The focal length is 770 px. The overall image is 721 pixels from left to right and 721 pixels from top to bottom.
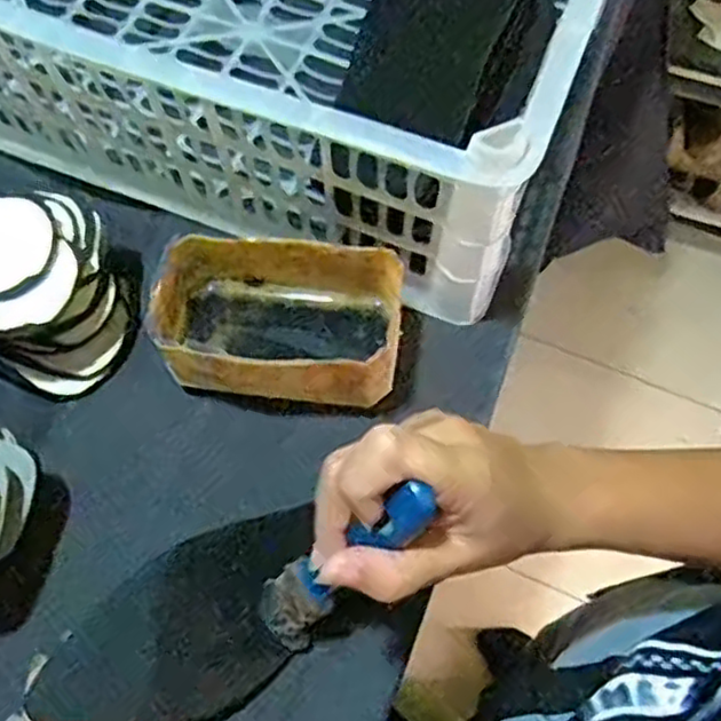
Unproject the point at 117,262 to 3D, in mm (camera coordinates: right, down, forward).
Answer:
(-147, -59, 462)

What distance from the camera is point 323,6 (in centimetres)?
54.5

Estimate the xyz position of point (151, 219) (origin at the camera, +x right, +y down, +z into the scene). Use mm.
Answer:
(-136, -91, 494)

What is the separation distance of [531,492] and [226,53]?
0.374 meters

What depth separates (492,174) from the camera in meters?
0.321

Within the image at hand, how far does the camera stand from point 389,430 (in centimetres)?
25.0

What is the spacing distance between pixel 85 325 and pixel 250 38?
0.782 ft

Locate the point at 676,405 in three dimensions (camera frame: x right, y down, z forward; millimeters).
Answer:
(553, 79, 1376)

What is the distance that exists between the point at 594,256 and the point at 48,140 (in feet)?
3.897

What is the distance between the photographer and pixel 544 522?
0.308 m

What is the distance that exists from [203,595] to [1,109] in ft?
1.035

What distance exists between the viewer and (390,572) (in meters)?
0.265

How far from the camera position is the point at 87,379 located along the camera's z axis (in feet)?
1.426

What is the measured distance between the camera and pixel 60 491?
411 mm

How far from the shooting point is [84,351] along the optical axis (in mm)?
424

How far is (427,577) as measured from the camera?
0.889 feet

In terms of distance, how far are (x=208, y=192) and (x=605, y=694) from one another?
13.06 inches
